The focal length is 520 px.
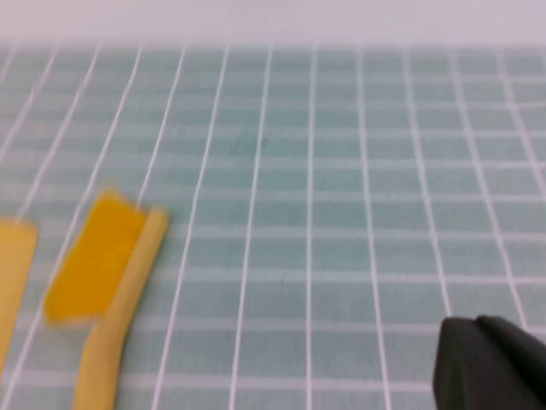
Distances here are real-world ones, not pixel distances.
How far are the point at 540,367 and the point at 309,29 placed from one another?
1.757 ft

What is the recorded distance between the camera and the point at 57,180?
0.464 metres

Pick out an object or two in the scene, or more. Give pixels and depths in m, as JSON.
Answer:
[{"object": "brush", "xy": [107, 260], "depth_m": 0.386}]

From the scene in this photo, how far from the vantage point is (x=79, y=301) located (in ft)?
1.213

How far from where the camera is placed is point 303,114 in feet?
1.681

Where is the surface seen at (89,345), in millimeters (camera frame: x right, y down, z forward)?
(-119, 85, 342)

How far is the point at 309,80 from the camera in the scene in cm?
54.6

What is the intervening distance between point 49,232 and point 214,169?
14.7 centimetres

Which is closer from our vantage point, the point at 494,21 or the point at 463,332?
the point at 463,332

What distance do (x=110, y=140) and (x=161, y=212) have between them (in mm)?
124

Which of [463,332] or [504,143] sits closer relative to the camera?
[463,332]

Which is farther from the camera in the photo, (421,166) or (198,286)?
(421,166)

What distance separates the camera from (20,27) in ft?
1.881

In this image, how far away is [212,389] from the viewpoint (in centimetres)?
33.4

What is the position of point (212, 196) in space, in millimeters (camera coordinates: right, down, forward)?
(-51, -17, 445)

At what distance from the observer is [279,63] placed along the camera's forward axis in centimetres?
56.8

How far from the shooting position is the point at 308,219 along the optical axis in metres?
0.424

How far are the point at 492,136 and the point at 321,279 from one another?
0.749 feet
